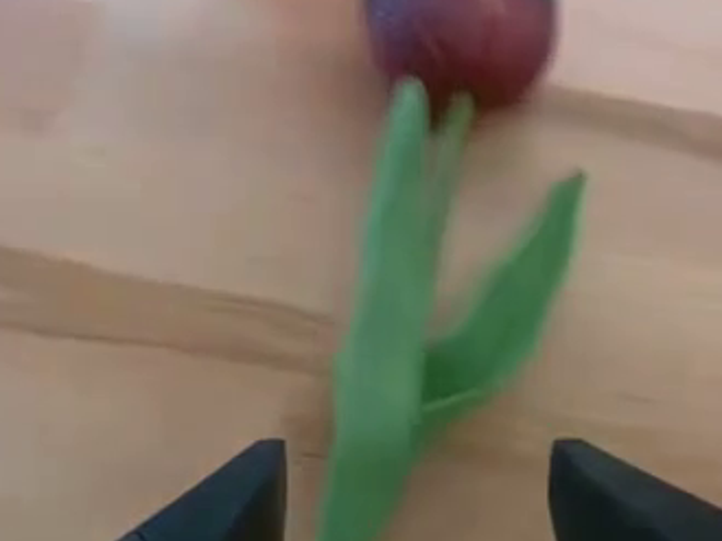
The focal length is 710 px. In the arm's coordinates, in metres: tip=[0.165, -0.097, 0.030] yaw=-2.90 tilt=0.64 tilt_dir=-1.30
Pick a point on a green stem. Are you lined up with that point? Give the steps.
Green stem: at (368, 436)
Going straight down, the gripper lands at: (419, 501)
Error right in the image: about -0.011 m
Error up in the image: about 0.012 m
Image right, in the arm's axes = (cos(yaw), sin(yaw)) = (cos(-2.90), sin(-2.90)) = (-0.971, -0.239)
Image up, in the arm's axes = (-sin(yaw), cos(yaw)) = (0.239, -0.971)
Move = error right * image right + error up * image up = -0.011 * (-0.971, -0.239) + 0.012 * (0.239, -0.971) = (0.014, -0.009) m
Target = tip + move = (0.165, -0.097) + (0.014, -0.009) = (0.179, -0.106) m
Distance to move = sqrt(0.014^2 + (-0.009)^2) = 0.017 m
Lined up (within 0.02 m)? 0.017 < 0.02, so yes
